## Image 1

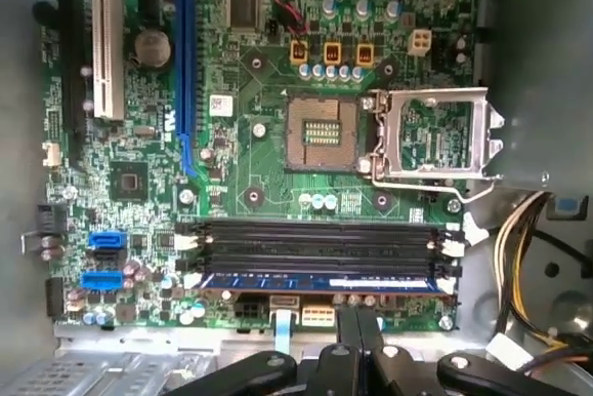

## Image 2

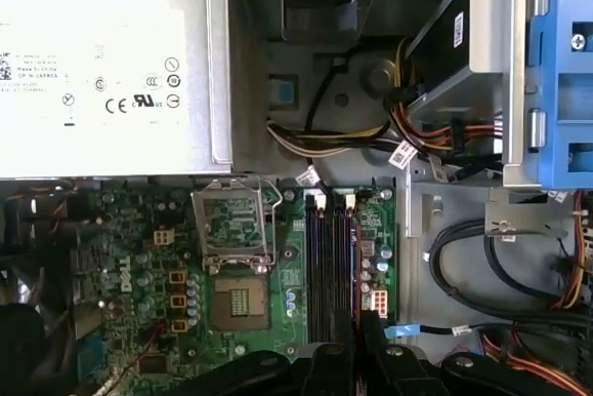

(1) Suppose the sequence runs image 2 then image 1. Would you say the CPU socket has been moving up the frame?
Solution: yes
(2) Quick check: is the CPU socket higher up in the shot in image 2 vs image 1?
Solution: no
